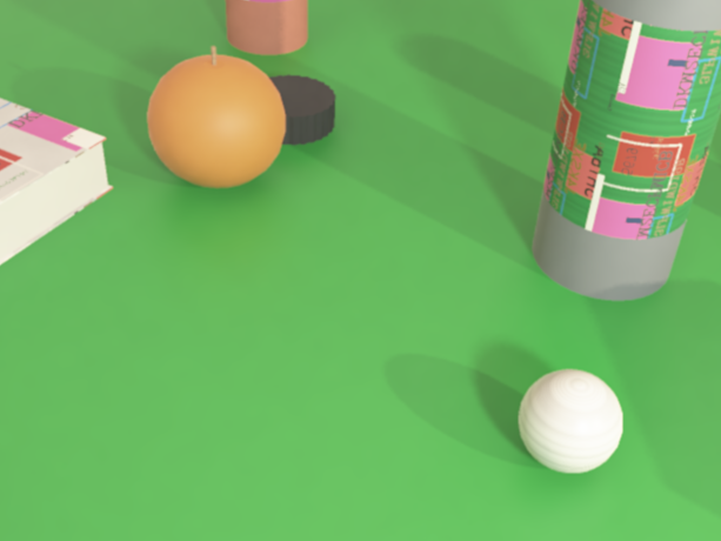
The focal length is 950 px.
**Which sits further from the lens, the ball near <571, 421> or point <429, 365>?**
point <429, 365>

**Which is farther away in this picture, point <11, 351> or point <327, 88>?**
point <327, 88>

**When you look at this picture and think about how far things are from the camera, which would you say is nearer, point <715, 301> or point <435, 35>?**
point <715, 301>

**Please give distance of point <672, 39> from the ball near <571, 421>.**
~16.9 cm

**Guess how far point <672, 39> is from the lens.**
~40.1 cm

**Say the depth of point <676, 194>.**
~45.5 cm

